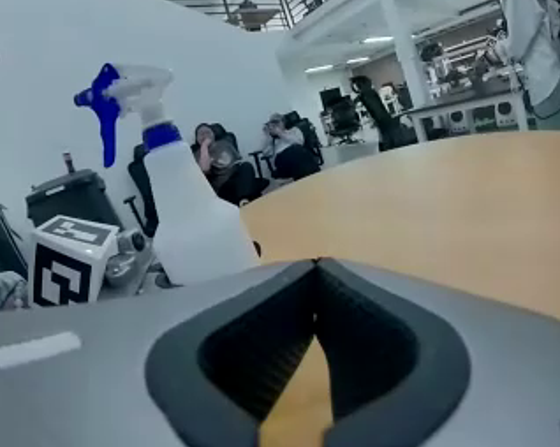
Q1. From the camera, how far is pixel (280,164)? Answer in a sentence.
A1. The z-distance from the camera to pixel (280,164) is 2.2 meters.

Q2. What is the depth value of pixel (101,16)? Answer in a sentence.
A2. Judging by eye, pixel (101,16) is 1.6 meters from the camera.

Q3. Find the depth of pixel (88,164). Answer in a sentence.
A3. In camera coordinates, pixel (88,164) has a depth of 1.8 meters.

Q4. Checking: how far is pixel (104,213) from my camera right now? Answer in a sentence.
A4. Seen from the camera, pixel (104,213) lies at a depth of 1.6 meters.

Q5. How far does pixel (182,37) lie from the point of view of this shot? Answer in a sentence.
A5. Judging by eye, pixel (182,37) is 2.1 meters from the camera.

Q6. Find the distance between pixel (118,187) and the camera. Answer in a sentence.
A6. Seen from the camera, pixel (118,187) lies at a depth of 2.0 meters.

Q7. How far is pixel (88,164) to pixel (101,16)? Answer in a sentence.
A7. The distance from pixel (88,164) to pixel (101,16) is 1.3 meters.

